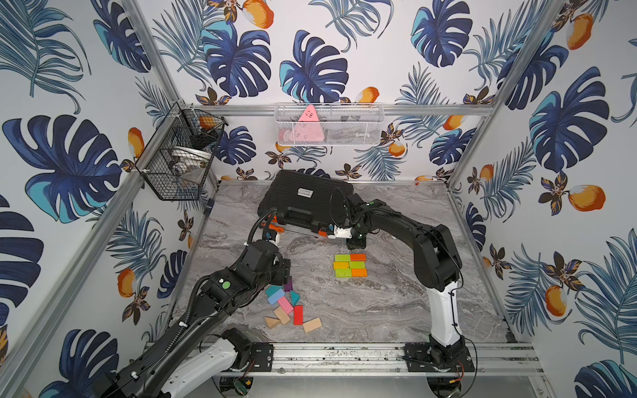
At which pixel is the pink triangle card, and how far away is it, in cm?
(308, 125), 94.0 cm
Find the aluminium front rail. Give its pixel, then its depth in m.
(290, 359), 0.771 m
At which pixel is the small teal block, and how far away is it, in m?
(295, 298), 0.861 m
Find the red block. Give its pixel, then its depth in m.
(298, 309), 0.861 m
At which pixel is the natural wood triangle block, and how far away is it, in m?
(271, 322), 0.811 m
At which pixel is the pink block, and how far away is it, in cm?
(285, 304), 85.7 cm
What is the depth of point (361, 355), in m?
0.771
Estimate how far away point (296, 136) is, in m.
0.917
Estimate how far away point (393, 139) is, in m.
1.085
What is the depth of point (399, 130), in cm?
104.7
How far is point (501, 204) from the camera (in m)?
0.926
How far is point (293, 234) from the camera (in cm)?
104.6
